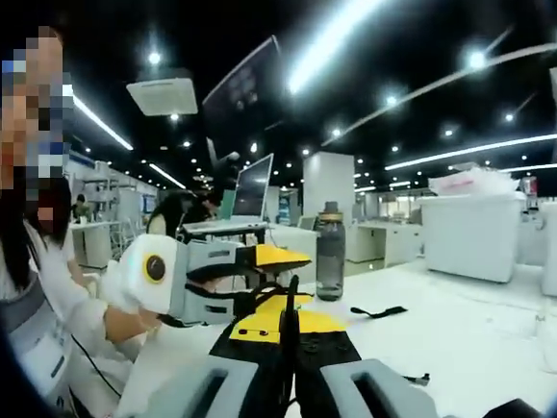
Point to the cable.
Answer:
(290, 307)

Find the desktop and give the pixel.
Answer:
(477, 336)

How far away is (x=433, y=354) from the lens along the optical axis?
18.0 cm

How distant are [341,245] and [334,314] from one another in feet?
0.55

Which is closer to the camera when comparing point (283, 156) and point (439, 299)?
point (439, 299)

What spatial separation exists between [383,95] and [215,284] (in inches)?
143.08

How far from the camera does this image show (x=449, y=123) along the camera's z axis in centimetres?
279.4

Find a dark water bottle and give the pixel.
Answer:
(330, 252)

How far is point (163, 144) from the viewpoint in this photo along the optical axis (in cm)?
452.8

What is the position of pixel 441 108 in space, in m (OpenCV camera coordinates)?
(2.916, -1.898, 2.472)

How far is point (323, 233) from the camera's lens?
48.0 centimetres

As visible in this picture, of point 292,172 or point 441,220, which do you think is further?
point 292,172

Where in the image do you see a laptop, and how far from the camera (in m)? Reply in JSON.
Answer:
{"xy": [252, 186], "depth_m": 0.829}

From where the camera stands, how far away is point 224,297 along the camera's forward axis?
17.4cm

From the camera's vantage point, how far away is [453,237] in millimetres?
487

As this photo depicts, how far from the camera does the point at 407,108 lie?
9.393ft

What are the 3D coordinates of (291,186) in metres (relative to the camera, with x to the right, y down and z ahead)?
(0.349, -0.622, 5.668)

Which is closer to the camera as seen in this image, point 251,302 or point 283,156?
point 251,302

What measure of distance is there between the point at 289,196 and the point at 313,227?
84.07 inches

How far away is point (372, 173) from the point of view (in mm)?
5255

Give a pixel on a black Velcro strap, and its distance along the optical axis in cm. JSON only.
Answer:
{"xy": [381, 315], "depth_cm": 34.9}

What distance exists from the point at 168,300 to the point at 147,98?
317.0 cm
